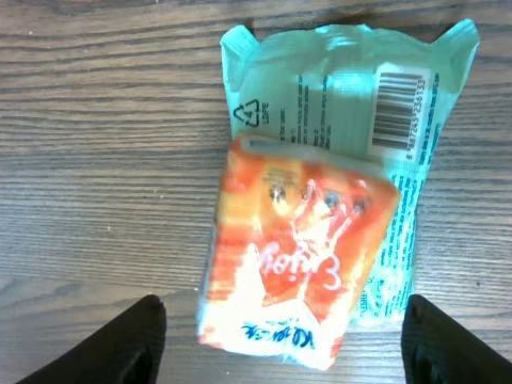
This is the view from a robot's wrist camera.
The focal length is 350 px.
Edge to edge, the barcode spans 1.3 cm.
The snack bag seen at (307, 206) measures 4.9 cm across.
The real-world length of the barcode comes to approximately 2.4 cm.
